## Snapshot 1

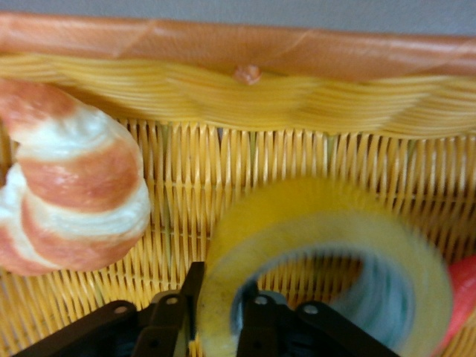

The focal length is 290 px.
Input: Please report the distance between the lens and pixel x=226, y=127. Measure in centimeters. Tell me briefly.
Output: 15.0cm or so.
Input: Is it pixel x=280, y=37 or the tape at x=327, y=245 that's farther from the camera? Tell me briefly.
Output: Probably the tape at x=327, y=245.
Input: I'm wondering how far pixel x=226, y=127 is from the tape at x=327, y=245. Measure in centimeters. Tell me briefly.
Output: Approximately 7.6cm.
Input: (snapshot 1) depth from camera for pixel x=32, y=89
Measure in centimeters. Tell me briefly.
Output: Maybe 10.5cm.
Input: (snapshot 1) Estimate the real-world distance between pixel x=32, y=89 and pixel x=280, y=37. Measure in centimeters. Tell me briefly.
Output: roughly 9.1cm
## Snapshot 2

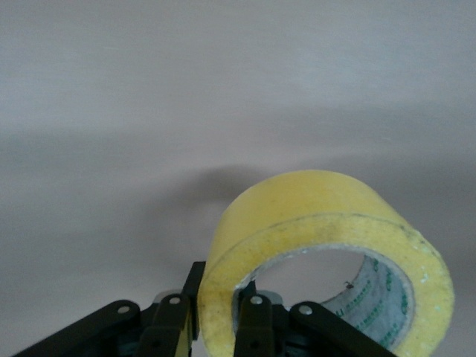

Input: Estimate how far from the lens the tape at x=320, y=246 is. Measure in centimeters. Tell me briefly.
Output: Estimated at 11.7cm.
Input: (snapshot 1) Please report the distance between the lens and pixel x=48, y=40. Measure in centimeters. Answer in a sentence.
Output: It's 8.4cm away.
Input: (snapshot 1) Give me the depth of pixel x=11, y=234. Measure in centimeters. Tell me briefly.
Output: About 12.5cm from the camera.
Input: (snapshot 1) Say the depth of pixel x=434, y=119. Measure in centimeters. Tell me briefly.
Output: Roughly 12.2cm.
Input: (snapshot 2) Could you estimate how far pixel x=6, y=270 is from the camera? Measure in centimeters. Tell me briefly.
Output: 23.4cm.
